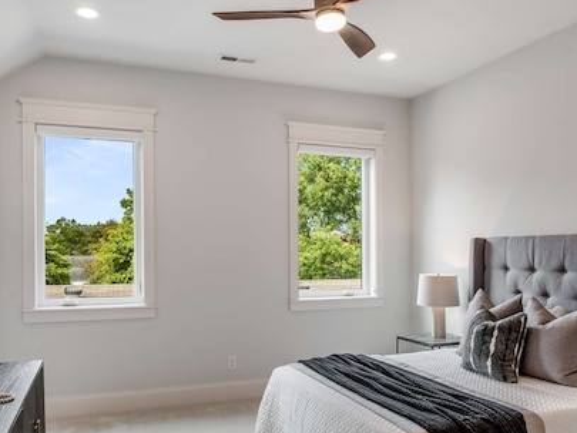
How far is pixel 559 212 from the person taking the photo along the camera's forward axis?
142 inches

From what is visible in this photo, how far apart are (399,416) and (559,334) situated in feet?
3.73

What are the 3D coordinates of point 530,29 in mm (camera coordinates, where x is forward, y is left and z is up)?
(3595, -1616, 1248)

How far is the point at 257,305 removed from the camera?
4617 mm

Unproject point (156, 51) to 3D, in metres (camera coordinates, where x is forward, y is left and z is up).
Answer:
(4.01, 0.98, 1.21)

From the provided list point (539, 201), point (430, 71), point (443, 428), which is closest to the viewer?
point (443, 428)

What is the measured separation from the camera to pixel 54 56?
410cm

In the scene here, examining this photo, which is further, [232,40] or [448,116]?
[448,116]

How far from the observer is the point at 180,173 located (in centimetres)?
442

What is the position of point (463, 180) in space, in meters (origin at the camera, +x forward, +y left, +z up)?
(4.55, -1.48, 0.31)

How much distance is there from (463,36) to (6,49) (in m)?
3.06

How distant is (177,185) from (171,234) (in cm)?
40

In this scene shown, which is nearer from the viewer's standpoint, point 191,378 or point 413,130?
point 191,378

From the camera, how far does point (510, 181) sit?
4.04 m

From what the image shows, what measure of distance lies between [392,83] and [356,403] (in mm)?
3107

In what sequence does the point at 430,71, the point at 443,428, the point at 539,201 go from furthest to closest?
1. the point at 430,71
2. the point at 539,201
3. the point at 443,428

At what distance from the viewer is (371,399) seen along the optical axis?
2.60 metres

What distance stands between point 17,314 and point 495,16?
389 centimetres

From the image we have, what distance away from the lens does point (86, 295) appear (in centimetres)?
425

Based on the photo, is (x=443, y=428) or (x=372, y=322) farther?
(x=372, y=322)

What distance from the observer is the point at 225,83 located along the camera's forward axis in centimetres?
460

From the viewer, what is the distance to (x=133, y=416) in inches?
158

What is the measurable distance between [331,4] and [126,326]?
289 centimetres
